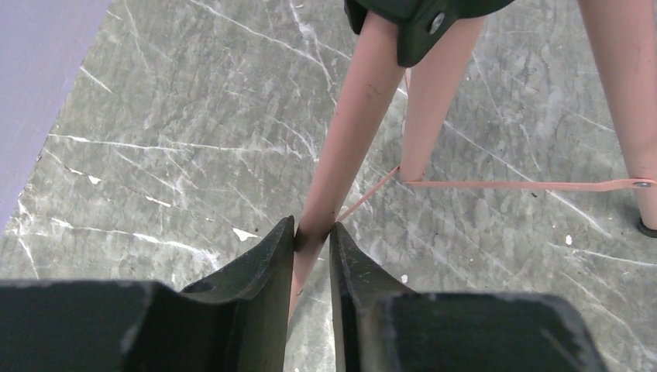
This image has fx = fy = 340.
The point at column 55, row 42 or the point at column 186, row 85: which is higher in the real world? the point at column 55, row 42
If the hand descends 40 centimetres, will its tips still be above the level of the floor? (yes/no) no
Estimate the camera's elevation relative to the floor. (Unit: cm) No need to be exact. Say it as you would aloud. thirty-two centimetres
